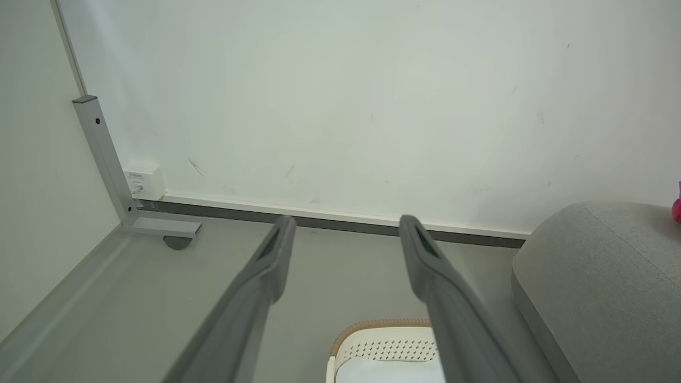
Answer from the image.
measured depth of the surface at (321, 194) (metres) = 0.790
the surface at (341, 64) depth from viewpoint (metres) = 0.593
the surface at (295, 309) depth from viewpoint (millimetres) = 611
